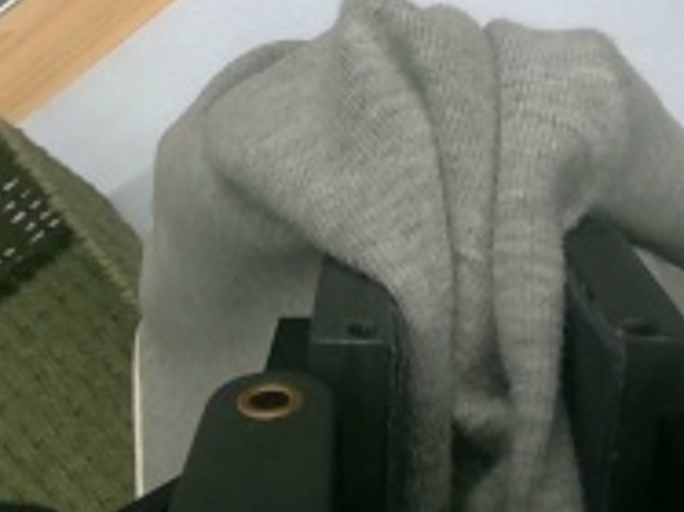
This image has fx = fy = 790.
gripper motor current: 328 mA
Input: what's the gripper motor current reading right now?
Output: it's reading 328 mA.
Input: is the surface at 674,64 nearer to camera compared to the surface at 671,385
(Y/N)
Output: N
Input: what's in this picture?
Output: a black gripper is holding a bunched-up piece of grey fabric, with a green textured item off to the left and a bit of wood in the top left corner.
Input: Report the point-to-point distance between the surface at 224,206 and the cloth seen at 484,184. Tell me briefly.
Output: 0.040 m or so.
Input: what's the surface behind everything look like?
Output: it's a pale, whitish surface with some light wood at the top left corner.
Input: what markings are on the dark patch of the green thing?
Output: it has small white dashes in rows.
